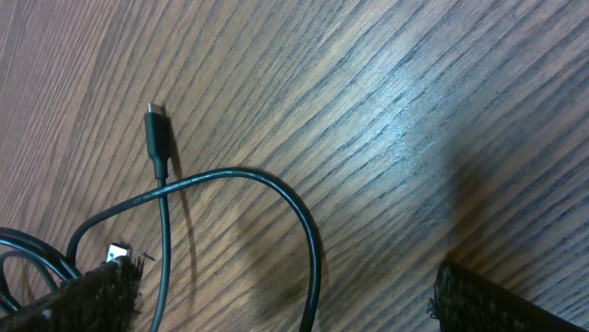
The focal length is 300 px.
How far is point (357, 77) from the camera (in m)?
0.12
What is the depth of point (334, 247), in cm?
12.7
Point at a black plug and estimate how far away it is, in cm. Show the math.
Location: (156, 120)
Endpoints: (155, 105), (162, 178)
Size in pixels = √((162 - 155)² + (178 - 105)²) = 73 px
Physical size ≈ 4.1 cm
Depth = focal length · physical size / size in pixels = 300 · 4.1 / 73 = 16.8 cm
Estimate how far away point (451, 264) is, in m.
0.09
